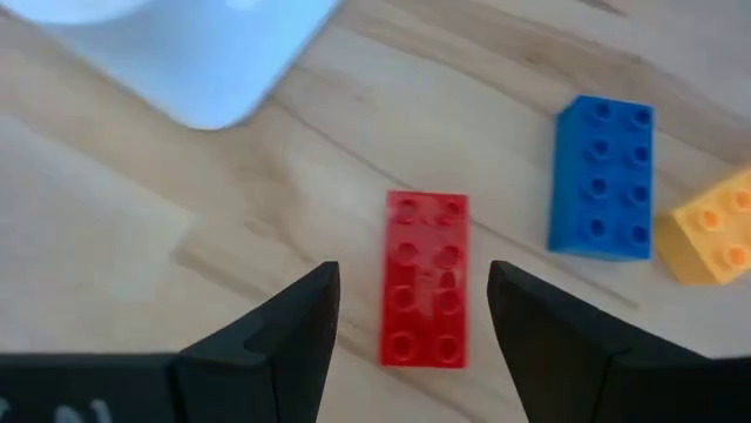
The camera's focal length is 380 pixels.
Relative to the line the gripper points along, is the red block at pixel x=424, y=323 more than 5 centimeters off?
A. Yes B. No
-> B
As seen in the picture, which way should the gripper move horizontally to make room between itself and the blue block at pixel x=601, y=210?
A. left B. right
-> A
Which vertical direction in the frame gets the red block at pixel x=424, y=323 over to the blue block at pixel x=601, y=210?
A. down B. up
-> B
Tell me if the fingertips are on the left or right side of the yellow block at pixel x=702, y=230 as seen in the image.
A. right B. left
-> B
The yellow block at pixel x=702, y=230 won't move. To reach it, does the red block at pixel x=424, y=323 go up or down in the image?
A. up B. down
-> A
